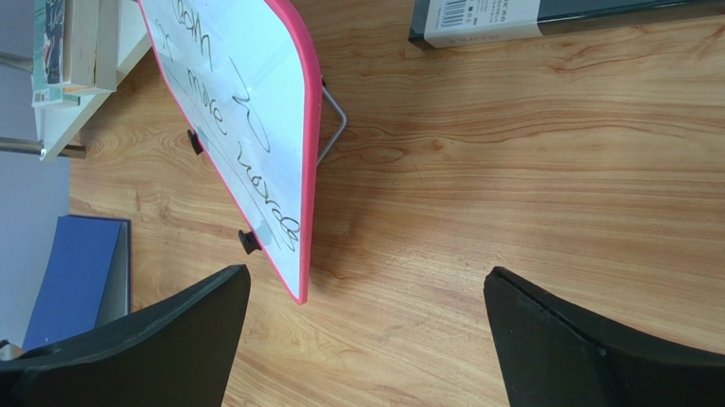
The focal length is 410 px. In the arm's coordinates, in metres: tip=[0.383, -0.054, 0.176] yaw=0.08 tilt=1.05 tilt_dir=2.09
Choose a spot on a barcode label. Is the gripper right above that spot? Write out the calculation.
Barcode label: at (448, 19)
Going straight down, the gripper lands at: (510, 253)
Offset right in the picture ≈ -0.031 m
Offset up in the picture ≈ 0.165 m
Picture right, in the arm's axes = (cos(yaw), sin(yaw)) = (cos(0.08), sin(0.08)) = (0.997, 0.080)
Picture up, in the arm's axes = (-sin(yaw), cos(yaw)) = (-0.080, 0.997)
Move = offset right * picture right + offset up * picture up = -0.031 * (0.997, 0.080) + 0.165 * (-0.080, 0.997) = (-0.044, 0.162) m
New position = tip + move = (0.383, -0.054) + (-0.044, 0.162) = (0.339, 0.108) m
Distance to move = sqrt((-0.044)^2 + 0.162^2) = 0.168 m
Lined up (within 0.02 m)? 0.168 >= 0.02, so no
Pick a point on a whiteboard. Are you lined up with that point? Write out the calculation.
Whiteboard: at (235, 49)
Going straight down, the gripper lands at: (510, 253)
Offset right in the picture ≈ -0.101 m
Offset up in the picture ≈ 0.117 m
Picture right, in the arm's axes = (cos(yaw), sin(yaw)) = (cos(0.08), sin(0.08)) = (0.997, 0.080)
Picture up, in the arm's axes = (-sin(yaw), cos(yaw)) = (-0.080, 0.997)
Move = offset right * picture right + offset up * picture up = -0.101 * (0.997, 0.080) + 0.117 * (-0.080, 0.997) = (-0.110, 0.109) m
New position = tip + move = (0.383, -0.054) + (-0.110, 0.109) = (0.273, 0.055) m
Distance to move = sqrt((-0.110)^2 + 0.109^2) = 0.155 m
Lined up (within 0.02 m)? 0.155 >= 0.02, so no
